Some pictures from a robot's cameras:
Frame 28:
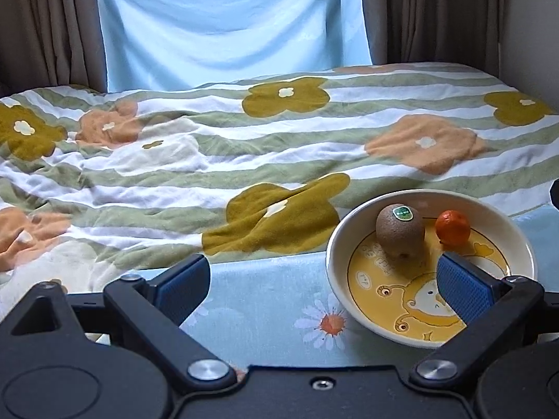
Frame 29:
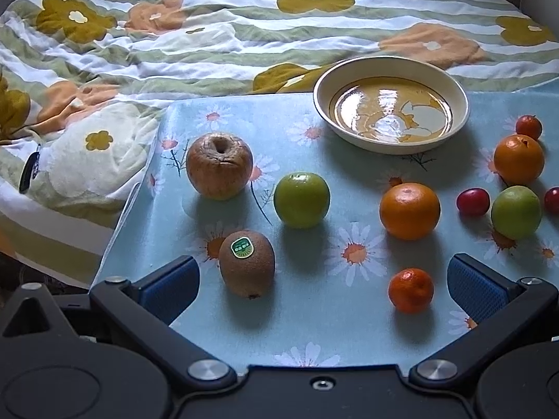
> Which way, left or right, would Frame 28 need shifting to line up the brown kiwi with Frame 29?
left
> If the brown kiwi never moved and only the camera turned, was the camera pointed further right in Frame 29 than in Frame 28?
yes
